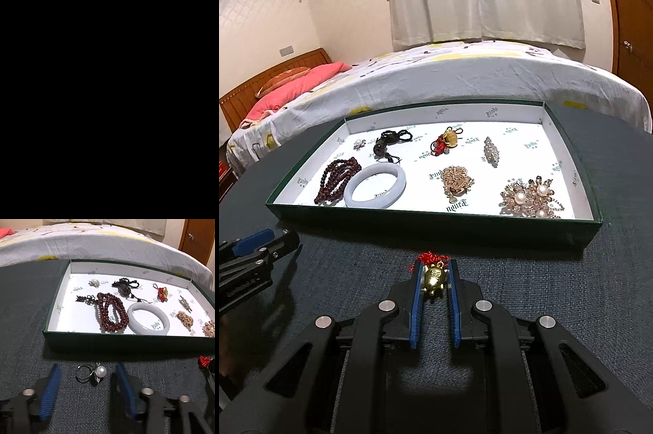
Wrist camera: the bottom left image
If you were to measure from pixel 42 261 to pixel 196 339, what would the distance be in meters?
0.483

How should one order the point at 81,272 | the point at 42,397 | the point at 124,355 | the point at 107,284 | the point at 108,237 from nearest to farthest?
the point at 42,397, the point at 124,355, the point at 107,284, the point at 81,272, the point at 108,237

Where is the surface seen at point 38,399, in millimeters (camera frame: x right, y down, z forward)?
(-41, 45, 63)

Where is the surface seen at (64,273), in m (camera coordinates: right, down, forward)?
(-0.075, -0.098, 0.214)

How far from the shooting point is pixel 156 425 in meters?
0.048

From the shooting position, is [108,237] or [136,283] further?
[108,237]

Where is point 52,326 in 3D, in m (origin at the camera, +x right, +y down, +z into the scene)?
(-0.061, -0.001, 0.136)

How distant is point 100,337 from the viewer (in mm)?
119

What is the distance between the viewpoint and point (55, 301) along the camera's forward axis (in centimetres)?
15.5

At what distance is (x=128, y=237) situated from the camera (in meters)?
0.424

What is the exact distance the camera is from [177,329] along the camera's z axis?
7.61 inches

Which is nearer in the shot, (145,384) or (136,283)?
(145,384)

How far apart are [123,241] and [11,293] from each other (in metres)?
0.421

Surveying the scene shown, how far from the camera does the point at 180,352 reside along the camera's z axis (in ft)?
0.520

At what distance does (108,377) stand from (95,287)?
171 millimetres

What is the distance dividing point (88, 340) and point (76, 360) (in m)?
0.031

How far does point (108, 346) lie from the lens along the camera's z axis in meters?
0.130

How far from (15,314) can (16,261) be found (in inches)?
15.59

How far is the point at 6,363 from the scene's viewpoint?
0.372 ft

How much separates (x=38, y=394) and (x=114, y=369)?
0.276ft

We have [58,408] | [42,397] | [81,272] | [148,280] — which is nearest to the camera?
[42,397]

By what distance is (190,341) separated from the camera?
13.9 cm

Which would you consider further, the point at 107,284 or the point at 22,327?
the point at 107,284
